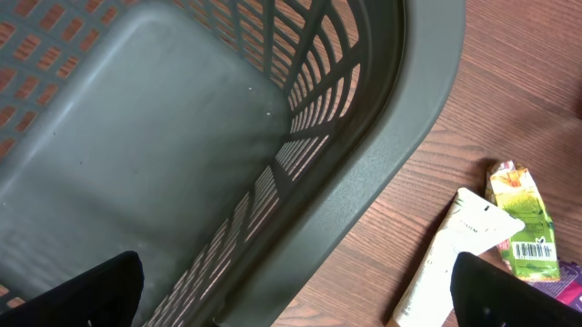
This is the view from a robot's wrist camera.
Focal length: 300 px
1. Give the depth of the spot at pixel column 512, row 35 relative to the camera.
37.9 centimetres.
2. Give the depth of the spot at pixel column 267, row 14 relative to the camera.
20.3 centimetres.
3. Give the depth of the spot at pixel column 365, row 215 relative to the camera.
37.8 centimetres.
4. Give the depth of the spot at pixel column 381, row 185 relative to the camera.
8.9 centimetres.
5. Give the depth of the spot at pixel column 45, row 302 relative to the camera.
6.5 centimetres.
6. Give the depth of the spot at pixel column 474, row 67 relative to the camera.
37.9 centimetres.
